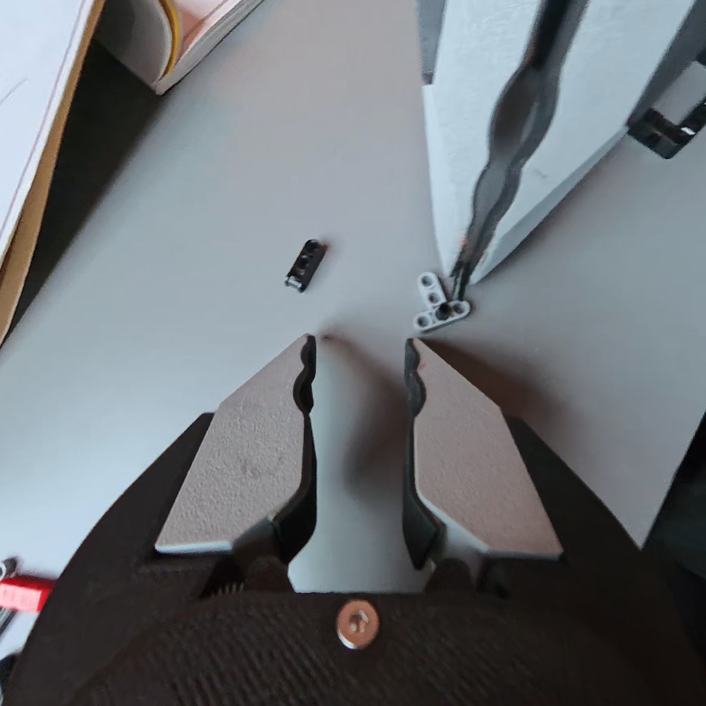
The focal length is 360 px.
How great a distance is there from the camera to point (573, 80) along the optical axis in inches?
4.10

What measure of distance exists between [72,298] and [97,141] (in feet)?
0.27

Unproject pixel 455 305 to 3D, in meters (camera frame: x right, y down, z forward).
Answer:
(0.044, -0.019, 0.153)

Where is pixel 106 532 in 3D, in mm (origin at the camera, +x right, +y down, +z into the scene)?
(-45, 33, 65)

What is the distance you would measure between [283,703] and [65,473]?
0.17 metres

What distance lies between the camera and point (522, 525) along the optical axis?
0.210 feet

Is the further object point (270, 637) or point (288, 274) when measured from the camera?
point (288, 274)

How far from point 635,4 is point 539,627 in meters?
0.14

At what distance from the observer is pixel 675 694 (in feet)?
0.14

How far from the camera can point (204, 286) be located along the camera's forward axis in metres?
0.17

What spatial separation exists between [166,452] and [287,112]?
0.17 m

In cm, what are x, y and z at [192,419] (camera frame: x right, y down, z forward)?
(-7.0, 3.0, 15.7)

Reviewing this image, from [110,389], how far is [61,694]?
0.462ft

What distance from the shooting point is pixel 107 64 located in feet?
0.65

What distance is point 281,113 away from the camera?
18.4 centimetres

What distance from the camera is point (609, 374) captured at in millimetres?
144

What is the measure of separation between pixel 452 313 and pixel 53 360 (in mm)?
182

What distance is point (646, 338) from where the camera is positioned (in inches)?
5.73

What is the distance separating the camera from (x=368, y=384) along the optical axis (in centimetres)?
15.3
